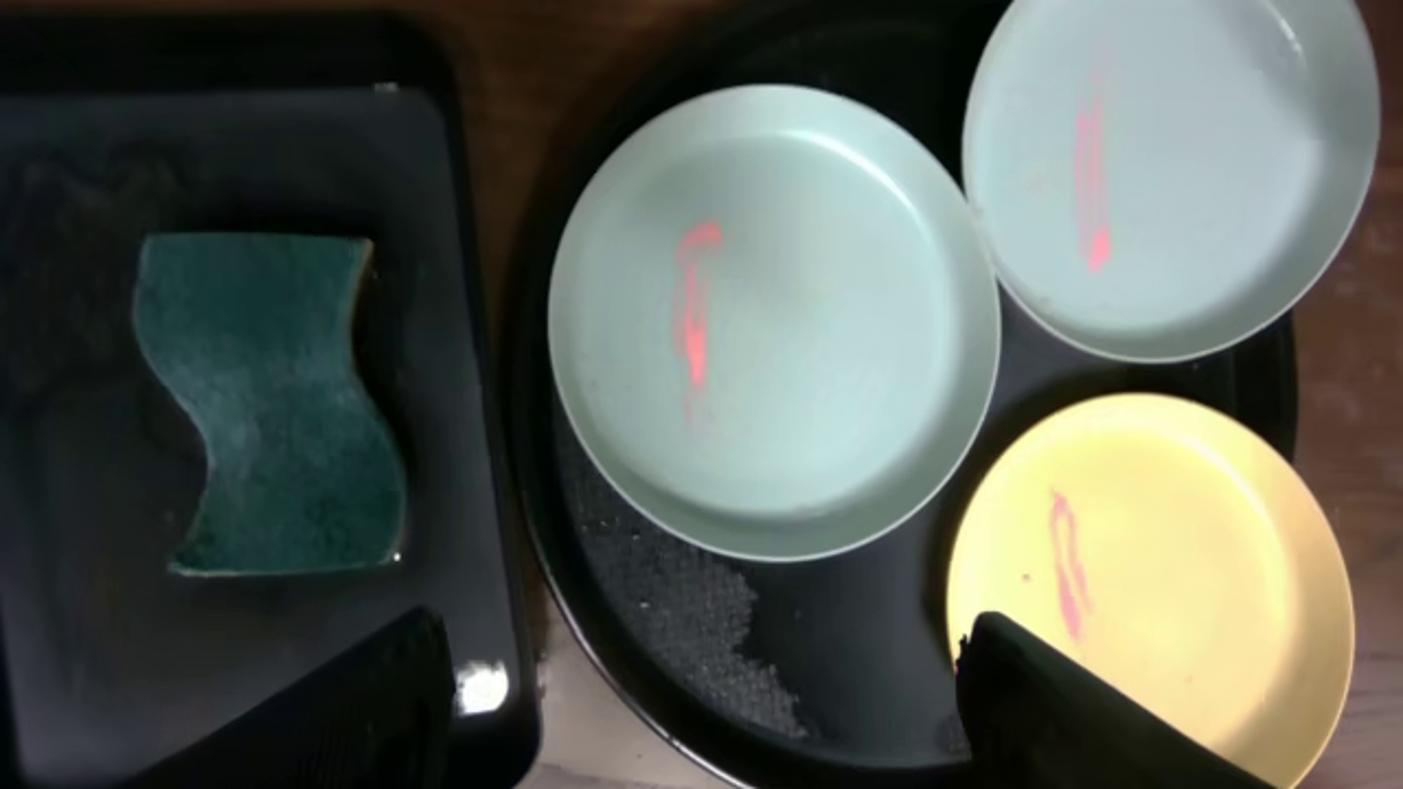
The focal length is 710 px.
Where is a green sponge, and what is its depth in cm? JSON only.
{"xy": [246, 294], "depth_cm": 23.0}
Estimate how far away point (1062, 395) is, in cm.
32.7
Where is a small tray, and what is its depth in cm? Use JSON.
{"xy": [772, 660], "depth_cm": 29.7}
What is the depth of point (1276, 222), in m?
0.321
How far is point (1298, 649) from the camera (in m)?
0.337
